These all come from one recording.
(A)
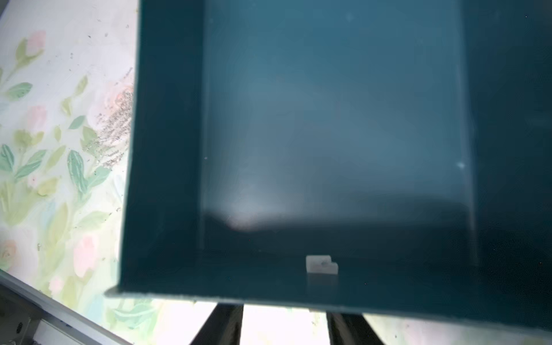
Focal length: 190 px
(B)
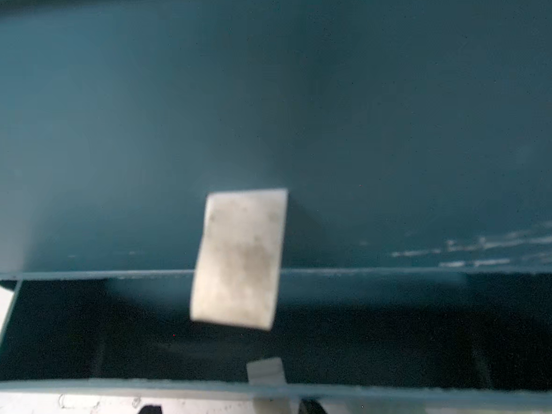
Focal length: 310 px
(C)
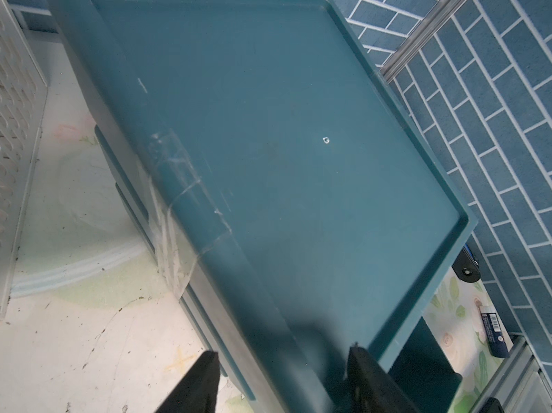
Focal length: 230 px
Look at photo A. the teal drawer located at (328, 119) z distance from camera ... 126mm
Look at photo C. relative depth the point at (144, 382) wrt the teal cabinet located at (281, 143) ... 115mm
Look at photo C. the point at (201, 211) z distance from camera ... 82mm
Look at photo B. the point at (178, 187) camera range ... 55mm
